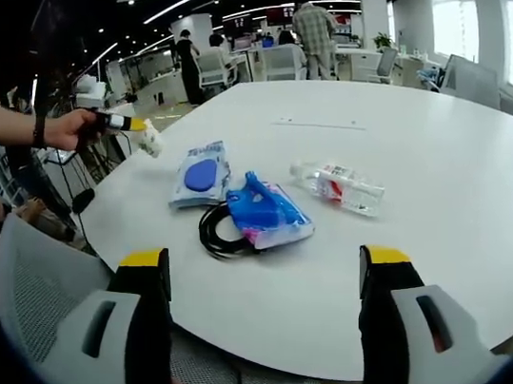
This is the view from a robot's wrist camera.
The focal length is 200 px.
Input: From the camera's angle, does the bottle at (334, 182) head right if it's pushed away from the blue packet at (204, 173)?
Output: yes
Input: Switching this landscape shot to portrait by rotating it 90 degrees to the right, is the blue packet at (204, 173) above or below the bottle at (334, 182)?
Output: above
